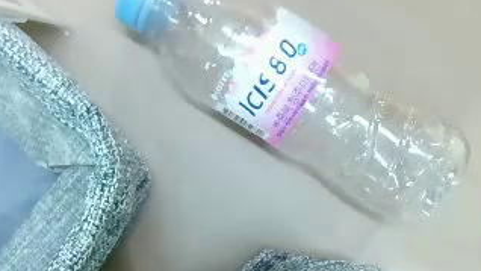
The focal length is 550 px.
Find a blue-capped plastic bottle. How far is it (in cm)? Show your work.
Position in the image: (247, 59)
Edge pixels: (258, 135), (322, 32)
Size in pixels = √((322 − 258)² + (135 − 32)²) = 121 px
Actual size ≈ 5.6 cm
Distance from the camera = focal length × actual size / size in pixels = 550 × 5.6 / 121 = 25.5 cm
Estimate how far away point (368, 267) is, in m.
0.265
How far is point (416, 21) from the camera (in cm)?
28.8
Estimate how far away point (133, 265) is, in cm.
25.0
